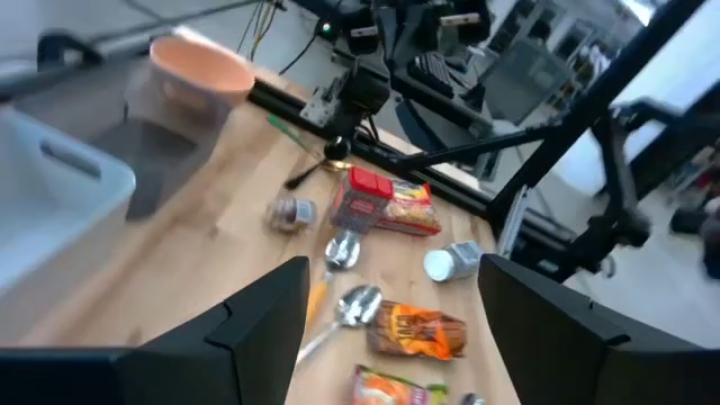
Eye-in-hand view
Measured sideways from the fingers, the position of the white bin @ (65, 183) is 12 inches left.
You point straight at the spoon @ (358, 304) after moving 1 inch left and 8 inches down.
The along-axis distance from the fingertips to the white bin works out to 9 inches.
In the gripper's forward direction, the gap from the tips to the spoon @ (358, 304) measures 10 inches.
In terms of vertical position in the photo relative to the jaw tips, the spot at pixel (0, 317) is further down.
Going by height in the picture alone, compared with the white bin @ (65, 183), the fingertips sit lower.
